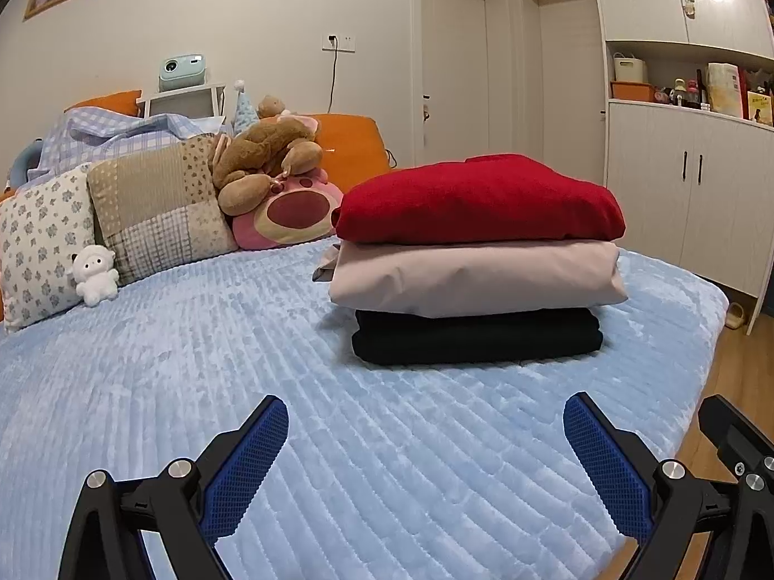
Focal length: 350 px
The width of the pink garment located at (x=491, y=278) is 0.070 m.
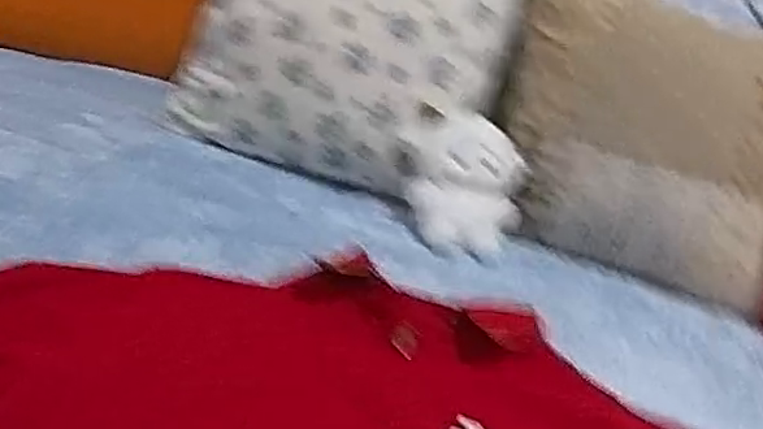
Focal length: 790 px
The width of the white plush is 0.136 m.
